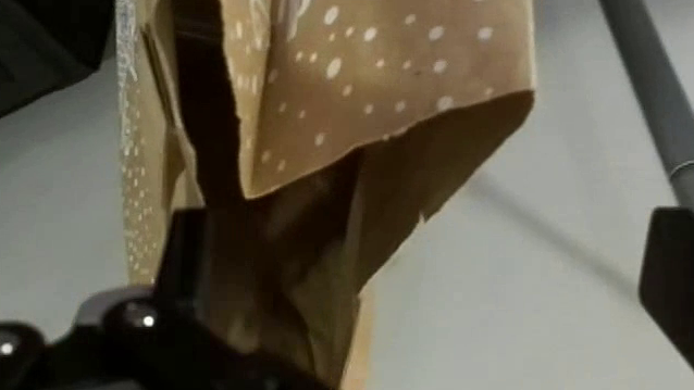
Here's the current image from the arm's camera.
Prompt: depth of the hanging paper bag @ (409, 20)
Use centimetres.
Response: 20.9 centimetres

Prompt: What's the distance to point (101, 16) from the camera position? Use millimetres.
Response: 1132 millimetres

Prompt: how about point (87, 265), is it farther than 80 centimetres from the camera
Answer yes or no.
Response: yes

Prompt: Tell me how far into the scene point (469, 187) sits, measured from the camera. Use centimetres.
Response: 78.3 centimetres

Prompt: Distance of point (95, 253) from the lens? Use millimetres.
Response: 1094 millimetres

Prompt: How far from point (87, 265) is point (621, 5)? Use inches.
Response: 31.2 inches

